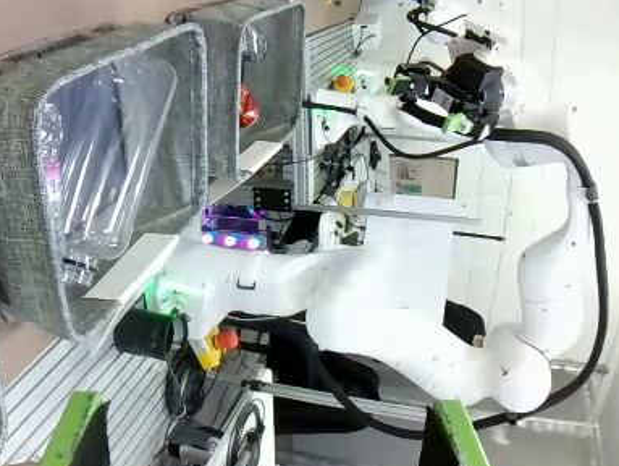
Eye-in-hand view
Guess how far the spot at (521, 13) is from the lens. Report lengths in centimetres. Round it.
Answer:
about 294 centimetres
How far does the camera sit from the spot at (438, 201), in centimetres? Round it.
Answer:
about 213 centimetres
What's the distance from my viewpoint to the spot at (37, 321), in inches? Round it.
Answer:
about 17 inches
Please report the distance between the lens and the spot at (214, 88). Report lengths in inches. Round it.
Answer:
about 28 inches
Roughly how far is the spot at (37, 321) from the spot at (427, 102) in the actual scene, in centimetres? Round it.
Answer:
about 58 centimetres
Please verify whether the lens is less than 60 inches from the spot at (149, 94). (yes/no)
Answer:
yes
